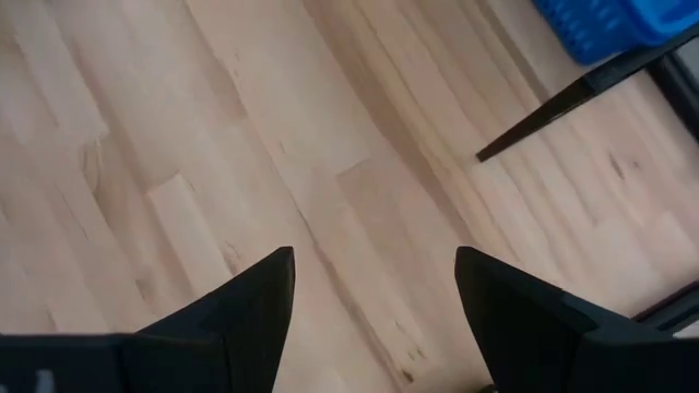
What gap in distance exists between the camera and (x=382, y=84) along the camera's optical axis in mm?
378

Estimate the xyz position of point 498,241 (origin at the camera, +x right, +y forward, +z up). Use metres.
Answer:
(0.154, 0.359, -0.043)

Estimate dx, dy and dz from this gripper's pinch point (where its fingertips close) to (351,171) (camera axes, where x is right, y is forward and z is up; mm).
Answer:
(-6, 261, 47)

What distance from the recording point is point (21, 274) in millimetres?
369

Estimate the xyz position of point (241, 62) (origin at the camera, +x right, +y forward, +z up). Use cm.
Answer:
(-11.4, 38.6, 14.9)

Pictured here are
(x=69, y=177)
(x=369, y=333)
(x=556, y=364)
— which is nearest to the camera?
(x=556, y=364)

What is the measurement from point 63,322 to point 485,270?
0.439m

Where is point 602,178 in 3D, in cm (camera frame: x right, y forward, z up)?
(26.3, 36.2, 2.2)

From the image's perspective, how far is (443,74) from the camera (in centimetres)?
37.8

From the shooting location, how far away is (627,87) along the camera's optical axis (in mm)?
371

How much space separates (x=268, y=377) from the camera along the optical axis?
0.080 m

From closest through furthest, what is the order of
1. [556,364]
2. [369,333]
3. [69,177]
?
[556,364]
[369,333]
[69,177]

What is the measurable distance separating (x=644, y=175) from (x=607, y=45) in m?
0.240

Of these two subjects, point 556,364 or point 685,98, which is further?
point 685,98

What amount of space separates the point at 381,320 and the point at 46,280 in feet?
1.150

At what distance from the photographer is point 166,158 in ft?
1.237

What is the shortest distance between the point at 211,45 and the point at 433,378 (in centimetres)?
41.9

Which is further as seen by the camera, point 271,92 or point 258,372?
point 271,92

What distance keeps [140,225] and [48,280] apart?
0.110m

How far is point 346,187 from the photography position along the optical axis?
0.368 metres

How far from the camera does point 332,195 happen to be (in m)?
0.368

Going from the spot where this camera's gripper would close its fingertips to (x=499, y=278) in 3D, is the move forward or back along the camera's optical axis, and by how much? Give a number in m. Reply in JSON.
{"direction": "back", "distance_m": 0.027}

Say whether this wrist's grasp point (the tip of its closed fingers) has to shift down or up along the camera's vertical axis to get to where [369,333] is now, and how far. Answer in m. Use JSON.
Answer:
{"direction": "down", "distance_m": 0.115}

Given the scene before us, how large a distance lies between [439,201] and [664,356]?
32.4 cm

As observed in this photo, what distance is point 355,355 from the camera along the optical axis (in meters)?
0.351

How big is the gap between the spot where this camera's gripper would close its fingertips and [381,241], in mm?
255

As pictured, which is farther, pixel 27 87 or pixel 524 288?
pixel 27 87
